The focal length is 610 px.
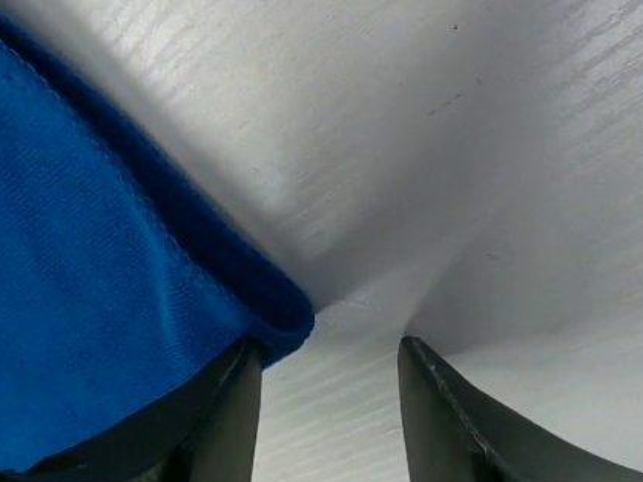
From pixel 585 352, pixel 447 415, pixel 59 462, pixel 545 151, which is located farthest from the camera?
pixel 585 352

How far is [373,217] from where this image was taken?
0.131 m

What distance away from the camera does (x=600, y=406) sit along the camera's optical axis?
0.476ft

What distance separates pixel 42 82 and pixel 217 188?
0.040 meters

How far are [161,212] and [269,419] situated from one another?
0.070 meters

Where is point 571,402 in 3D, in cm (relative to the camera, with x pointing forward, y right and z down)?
(14.6, 6.2, 4.0)

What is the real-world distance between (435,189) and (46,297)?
0.339 feet

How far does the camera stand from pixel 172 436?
0.084 metres

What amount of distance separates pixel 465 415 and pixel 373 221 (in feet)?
0.169

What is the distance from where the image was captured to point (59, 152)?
13.1 centimetres

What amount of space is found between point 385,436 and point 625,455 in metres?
0.063

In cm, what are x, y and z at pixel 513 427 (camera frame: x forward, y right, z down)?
(8.8, 2.9, 2.8)

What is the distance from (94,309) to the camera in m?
0.156

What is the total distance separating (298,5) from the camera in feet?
0.368

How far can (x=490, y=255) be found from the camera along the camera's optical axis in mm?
130

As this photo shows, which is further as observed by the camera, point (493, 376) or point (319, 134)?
point (493, 376)

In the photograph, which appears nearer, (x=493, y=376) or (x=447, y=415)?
(x=447, y=415)

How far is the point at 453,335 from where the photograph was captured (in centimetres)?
14.3

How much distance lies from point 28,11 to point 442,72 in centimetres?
8.2

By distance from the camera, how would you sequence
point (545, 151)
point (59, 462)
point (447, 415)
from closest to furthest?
point (59, 462) → point (447, 415) → point (545, 151)

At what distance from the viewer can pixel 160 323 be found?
0.153 metres

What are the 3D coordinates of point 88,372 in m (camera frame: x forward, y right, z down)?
(0.170, -0.066, 0.037)

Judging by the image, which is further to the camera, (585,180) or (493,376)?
(493,376)
